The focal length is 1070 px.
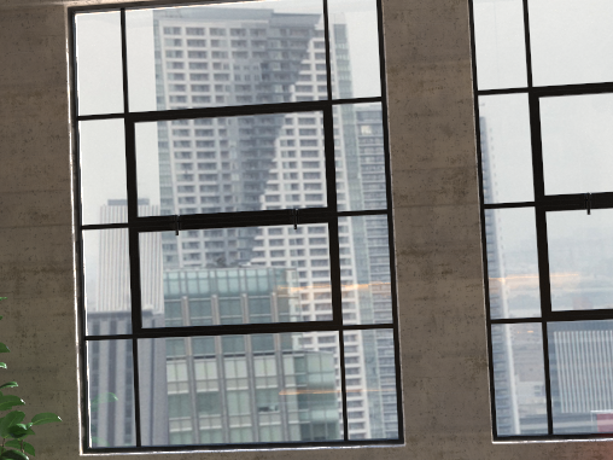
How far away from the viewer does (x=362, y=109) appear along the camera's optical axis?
595 cm

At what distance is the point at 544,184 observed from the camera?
19.3 ft

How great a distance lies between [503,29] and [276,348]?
7.04 feet

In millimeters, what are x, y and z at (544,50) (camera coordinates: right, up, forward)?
(1296, 979, 5918)

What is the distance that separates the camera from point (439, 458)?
226 inches

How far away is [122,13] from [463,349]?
2674 millimetres

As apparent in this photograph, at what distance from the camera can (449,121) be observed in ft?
19.2

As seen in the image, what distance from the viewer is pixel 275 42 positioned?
19.7 ft

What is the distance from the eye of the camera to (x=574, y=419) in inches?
227

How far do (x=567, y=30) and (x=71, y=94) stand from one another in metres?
2.77

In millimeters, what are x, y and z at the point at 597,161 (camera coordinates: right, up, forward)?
(1568, 370, 5861)

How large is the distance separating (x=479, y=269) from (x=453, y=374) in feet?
1.90

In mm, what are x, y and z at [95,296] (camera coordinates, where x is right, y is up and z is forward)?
(-1187, -374, 5974)

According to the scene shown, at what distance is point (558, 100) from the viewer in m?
5.89

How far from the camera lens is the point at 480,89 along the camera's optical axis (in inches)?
233

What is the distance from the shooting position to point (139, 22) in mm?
6063

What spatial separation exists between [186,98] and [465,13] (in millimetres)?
1603

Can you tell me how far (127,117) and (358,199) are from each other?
54.6 inches
